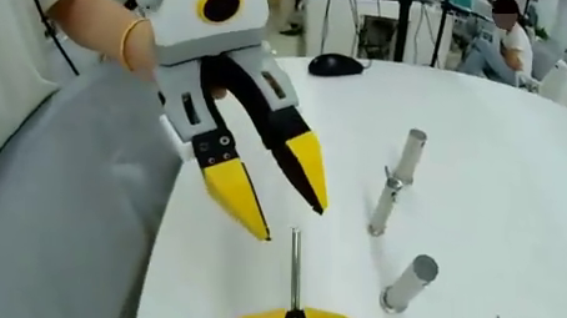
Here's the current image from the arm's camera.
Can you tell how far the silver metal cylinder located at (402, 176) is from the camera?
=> 0.273m.
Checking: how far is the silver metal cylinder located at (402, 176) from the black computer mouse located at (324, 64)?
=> 0.294m.
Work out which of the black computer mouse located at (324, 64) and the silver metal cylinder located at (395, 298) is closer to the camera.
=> The silver metal cylinder.
